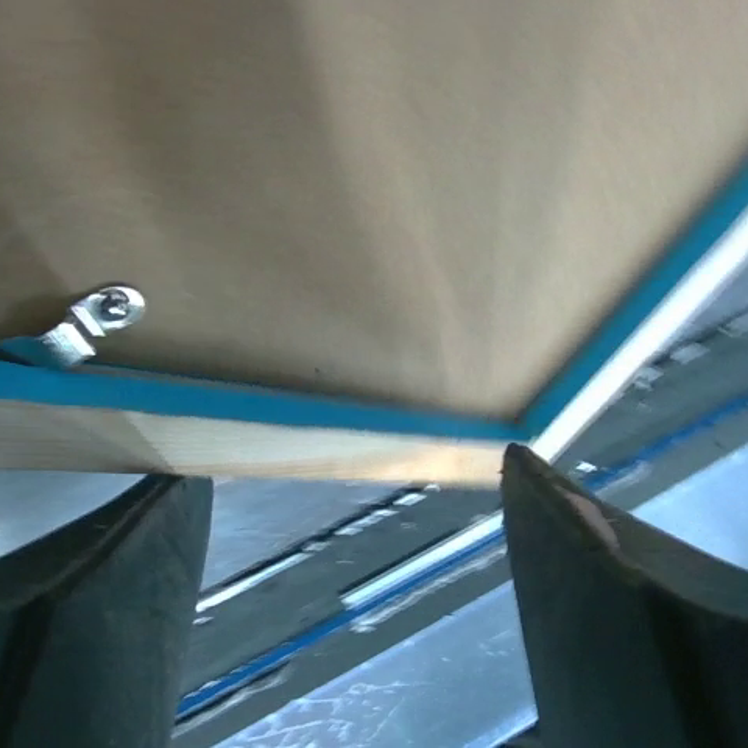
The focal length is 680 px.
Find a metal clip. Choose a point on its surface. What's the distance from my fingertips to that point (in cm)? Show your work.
Where the fingertips would meet: at (354, 460), depth ≈ 14.9 cm
Metal clip: at (106, 310), depth ≈ 11.1 cm
Ahead = object depth - fingertip depth = 11.1 - 14.9 = -3.8 cm
Right of the fingertips ≈ -4.0 cm
Down from the fingertips ≈ -2.9 cm
Straight-line distance = √(ahead² + right² + down²) = √((-3.8)² + (-4.0)² + (-2.9)²) = 6.2 cm
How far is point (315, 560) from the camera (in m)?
0.21
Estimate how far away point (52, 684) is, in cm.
7.2
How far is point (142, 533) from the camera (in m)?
0.10
